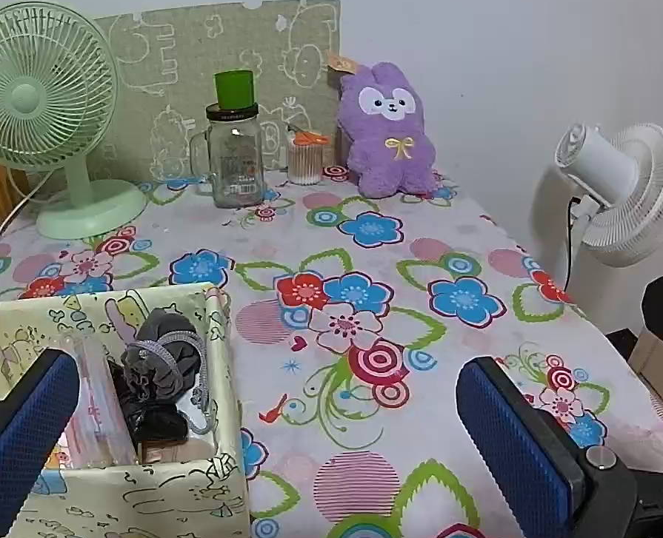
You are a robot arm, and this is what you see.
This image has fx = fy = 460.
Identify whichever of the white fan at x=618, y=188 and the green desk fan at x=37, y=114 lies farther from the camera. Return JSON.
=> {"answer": "white fan"}
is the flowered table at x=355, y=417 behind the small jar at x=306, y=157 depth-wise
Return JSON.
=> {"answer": false}
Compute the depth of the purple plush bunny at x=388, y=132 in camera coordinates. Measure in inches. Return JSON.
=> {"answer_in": 25.0}
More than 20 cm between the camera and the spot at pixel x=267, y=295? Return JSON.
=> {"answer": true}
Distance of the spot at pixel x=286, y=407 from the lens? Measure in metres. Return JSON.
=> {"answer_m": 0.337}
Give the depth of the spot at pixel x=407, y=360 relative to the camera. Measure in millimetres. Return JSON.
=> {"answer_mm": 381}
